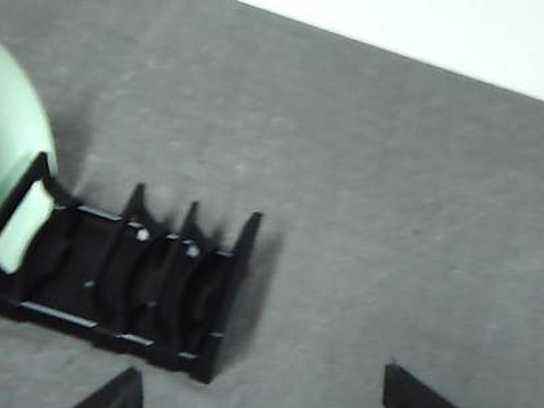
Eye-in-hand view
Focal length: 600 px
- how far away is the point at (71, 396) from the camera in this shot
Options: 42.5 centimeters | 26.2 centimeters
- 42.5 centimeters
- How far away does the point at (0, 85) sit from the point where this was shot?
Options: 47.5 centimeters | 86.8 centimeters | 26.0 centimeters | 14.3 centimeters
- 47.5 centimeters
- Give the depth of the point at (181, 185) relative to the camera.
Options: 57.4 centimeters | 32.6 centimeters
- 57.4 centimeters
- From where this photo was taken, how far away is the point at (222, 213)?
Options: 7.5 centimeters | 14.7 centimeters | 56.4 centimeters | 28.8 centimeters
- 56.4 centimeters
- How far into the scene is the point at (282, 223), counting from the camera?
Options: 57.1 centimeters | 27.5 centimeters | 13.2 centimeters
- 57.1 centimeters
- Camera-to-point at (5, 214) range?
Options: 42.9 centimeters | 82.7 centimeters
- 42.9 centimeters
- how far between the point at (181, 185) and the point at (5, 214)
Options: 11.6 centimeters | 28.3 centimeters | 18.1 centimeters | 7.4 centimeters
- 18.1 centimeters
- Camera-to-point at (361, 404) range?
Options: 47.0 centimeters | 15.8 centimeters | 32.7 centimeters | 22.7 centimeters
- 47.0 centimeters
